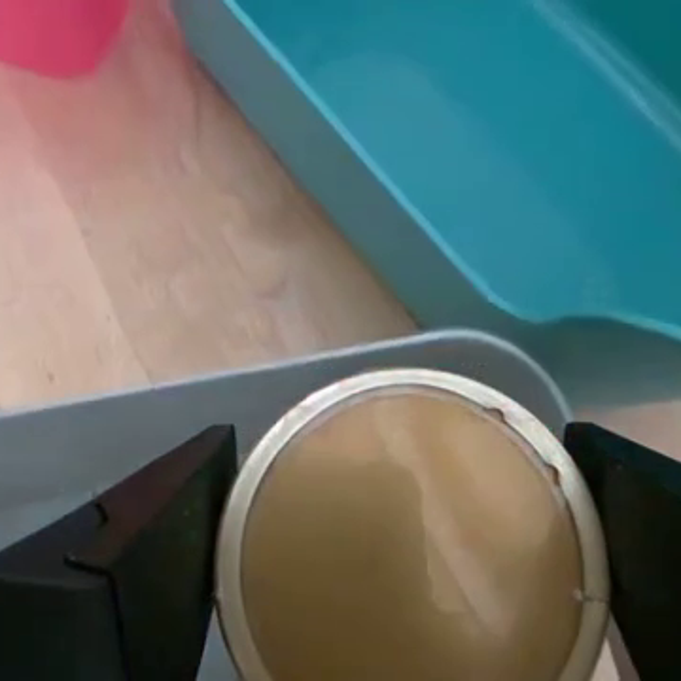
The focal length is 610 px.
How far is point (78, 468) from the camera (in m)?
0.163
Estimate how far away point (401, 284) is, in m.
0.192
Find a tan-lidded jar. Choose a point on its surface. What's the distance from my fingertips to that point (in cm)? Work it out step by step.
Where the fingertips would meet: pixel (400, 446), depth ≈ 10.9 cm
Tan-lidded jar: pixel (409, 558), depth ≈ 8.7 cm
Ahead = object depth - fingertip depth = 8.7 - 10.9 = -2.2 cm
Right of the fingertips ≈ -0.1 cm
Down from the fingertips ≈ 1.2 cm
Total distance = √(ahead² + right² + down²) = √((-2.2)² + (-0.1)² + 1.2²) = 2.5 cm
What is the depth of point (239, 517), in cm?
8.8
